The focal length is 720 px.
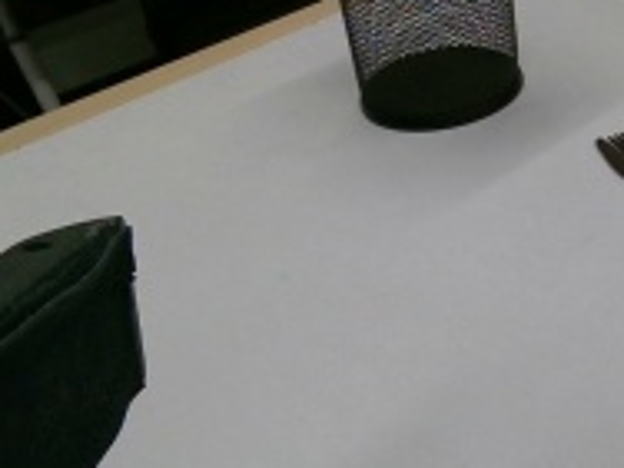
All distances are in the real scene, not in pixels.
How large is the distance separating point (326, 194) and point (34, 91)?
1.462 metres

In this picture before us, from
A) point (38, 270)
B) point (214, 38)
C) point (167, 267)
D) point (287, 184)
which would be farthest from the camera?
point (214, 38)

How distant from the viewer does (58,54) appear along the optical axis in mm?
1653

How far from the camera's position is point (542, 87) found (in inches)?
13.60

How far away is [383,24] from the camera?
317 millimetres

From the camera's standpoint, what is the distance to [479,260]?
0.251 meters

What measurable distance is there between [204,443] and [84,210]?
17.0 cm

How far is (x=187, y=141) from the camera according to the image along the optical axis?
1.284 ft

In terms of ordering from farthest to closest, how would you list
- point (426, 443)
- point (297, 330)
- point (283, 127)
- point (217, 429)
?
point (283, 127) > point (297, 330) > point (217, 429) > point (426, 443)

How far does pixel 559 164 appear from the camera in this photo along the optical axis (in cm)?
28.8

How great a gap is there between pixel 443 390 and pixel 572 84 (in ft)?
0.657

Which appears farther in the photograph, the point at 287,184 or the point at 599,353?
the point at 287,184

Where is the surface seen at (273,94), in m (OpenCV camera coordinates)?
(-0.019, -0.078, 0.414)

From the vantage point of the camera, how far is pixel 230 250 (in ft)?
0.976

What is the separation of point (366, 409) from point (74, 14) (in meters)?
1.615

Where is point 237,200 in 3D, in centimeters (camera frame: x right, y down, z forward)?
(-3.1, -1.5, 32.7)

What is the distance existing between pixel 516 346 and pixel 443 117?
0.151 metres

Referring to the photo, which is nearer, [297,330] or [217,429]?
[217,429]

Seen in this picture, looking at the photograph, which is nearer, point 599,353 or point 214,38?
point 599,353

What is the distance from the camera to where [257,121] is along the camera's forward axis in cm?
39.2

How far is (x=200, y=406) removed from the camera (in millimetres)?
230

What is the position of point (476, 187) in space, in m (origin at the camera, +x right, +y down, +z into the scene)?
(0.067, -0.019, 0.288)

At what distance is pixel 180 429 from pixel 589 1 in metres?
0.350
